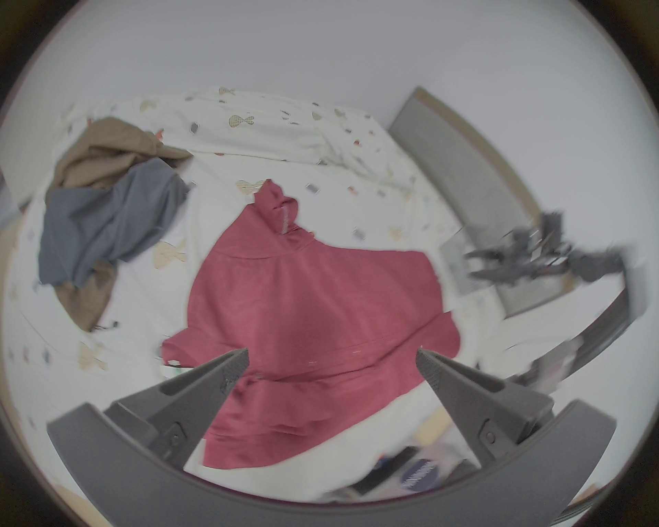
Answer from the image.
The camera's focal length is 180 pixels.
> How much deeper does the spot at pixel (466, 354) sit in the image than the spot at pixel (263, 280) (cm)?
13.3 cm.
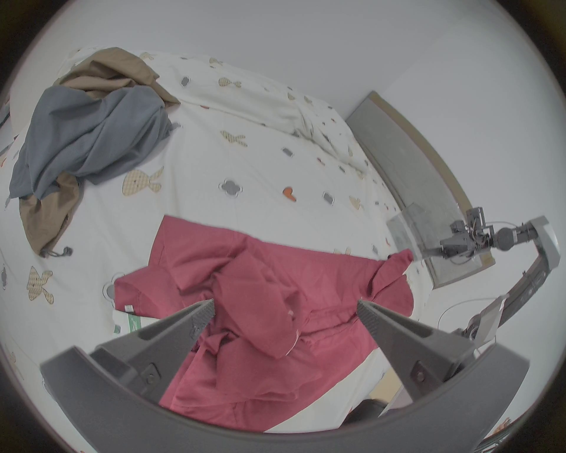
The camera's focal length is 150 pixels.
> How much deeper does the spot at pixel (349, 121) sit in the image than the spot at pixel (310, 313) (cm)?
92.3 cm.
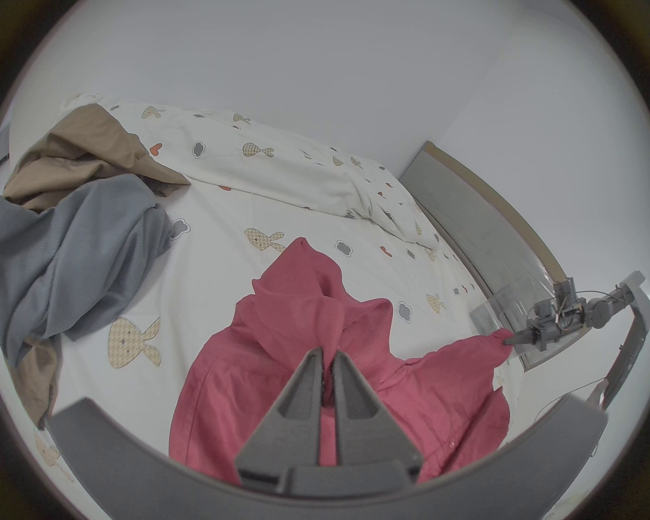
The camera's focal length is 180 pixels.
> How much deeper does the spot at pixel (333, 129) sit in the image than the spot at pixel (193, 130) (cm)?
43.2 cm.
